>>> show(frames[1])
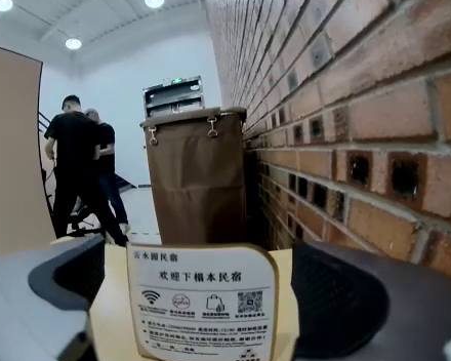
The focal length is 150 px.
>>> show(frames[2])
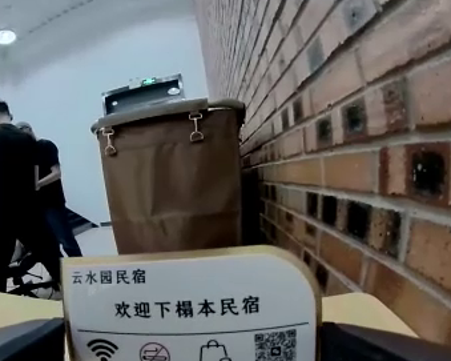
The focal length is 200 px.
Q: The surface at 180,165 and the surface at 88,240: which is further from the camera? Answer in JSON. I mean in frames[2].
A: {"estimate": "surface at 88,240"}
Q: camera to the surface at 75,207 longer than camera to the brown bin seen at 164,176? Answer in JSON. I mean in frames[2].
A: {"estimate": true}
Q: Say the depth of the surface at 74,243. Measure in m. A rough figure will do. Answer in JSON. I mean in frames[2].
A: {"estimate_m": 1.5}
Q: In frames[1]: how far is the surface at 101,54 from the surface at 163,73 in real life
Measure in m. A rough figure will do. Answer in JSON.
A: {"estimate_m": 2.8}
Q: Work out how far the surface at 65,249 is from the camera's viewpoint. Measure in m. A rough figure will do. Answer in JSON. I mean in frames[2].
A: {"estimate_m": 1.3}
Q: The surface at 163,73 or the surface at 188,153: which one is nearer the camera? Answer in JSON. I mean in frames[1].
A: {"estimate": "surface at 188,153"}
